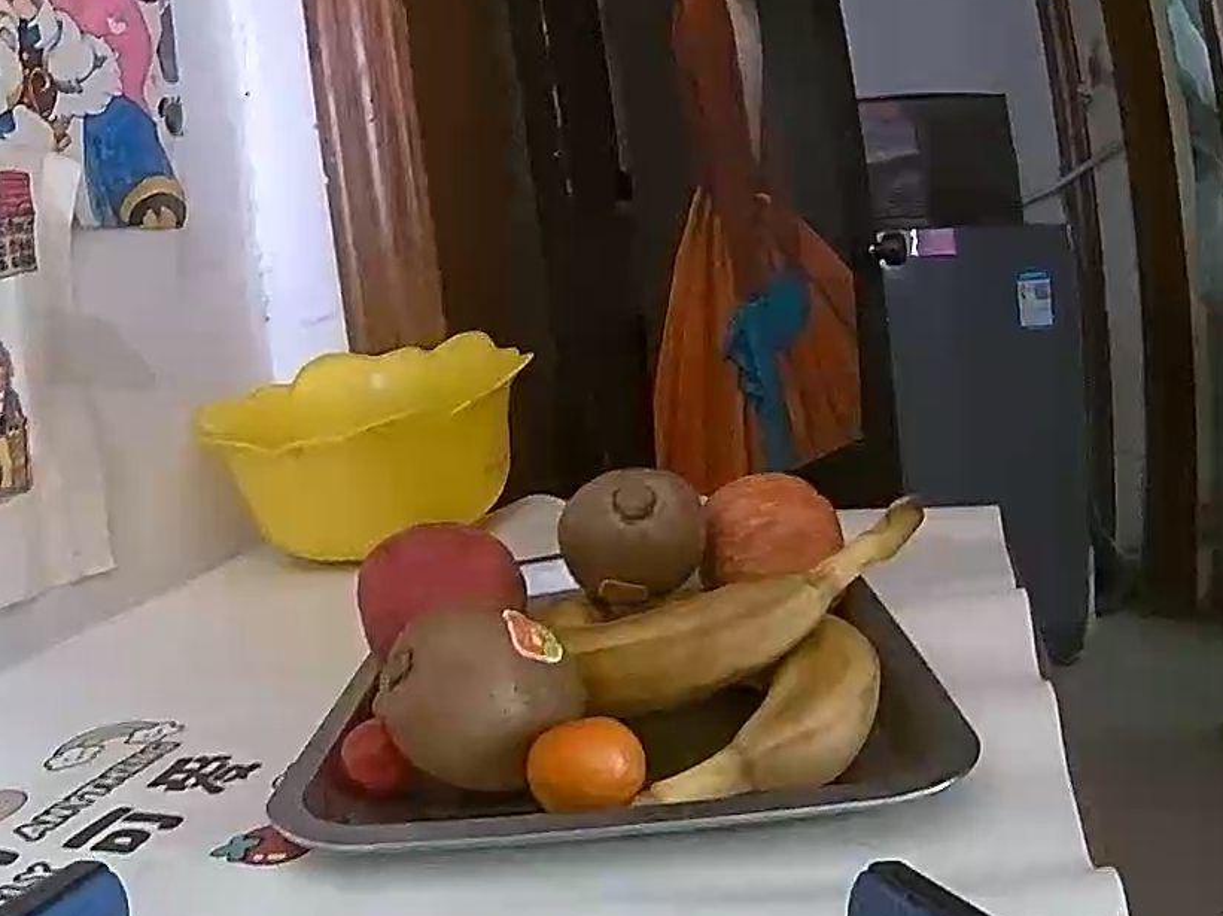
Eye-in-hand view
<question>Holding the camera still, in which sideways direction must the metal tray near (918,749) be moved to be centred in the image?</question>
<answer>left</answer>
<question>The brown kiwi near (471,682): which way does the metal tray near (918,749) have to move to get there, right or left?</question>
<answer>left</answer>
<question>Which is it for the yellow bowl near (346,455) to reach the metal tray near (918,749): farther from the camera, or closer to it?</question>
<answer>closer</answer>
<question>In the wrist camera's frame, what's the left/right, up/down and forward/back translation from the brown kiwi near (471,682) to the yellow bowl near (346,455)?</question>
<answer>left: 75 millimetres / up: 108 millimetres / forward: 303 millimetres</answer>
